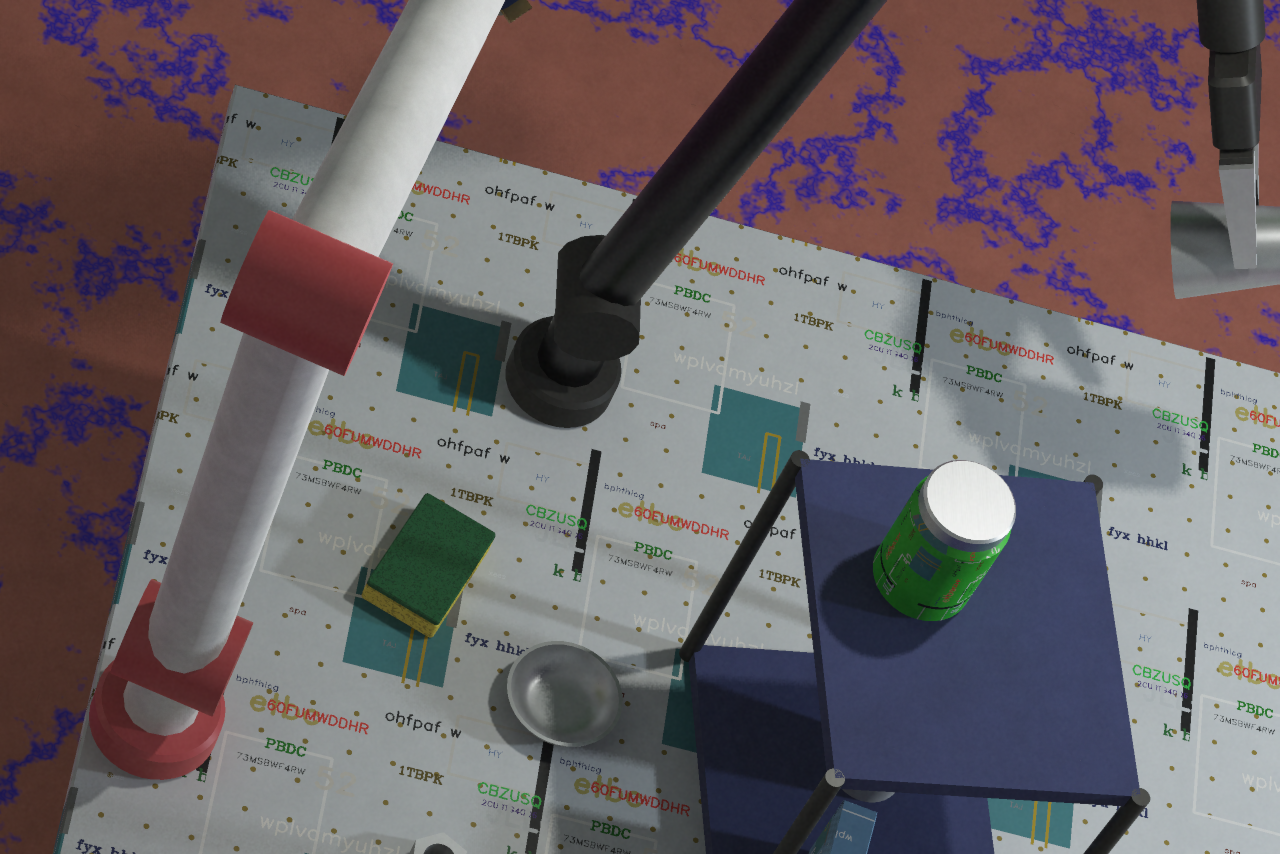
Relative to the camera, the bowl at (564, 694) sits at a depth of 3.3 m.
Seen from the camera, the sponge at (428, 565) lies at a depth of 3.3 m.
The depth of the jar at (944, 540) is 3.0 m.
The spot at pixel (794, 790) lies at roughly 3.3 m from the camera.
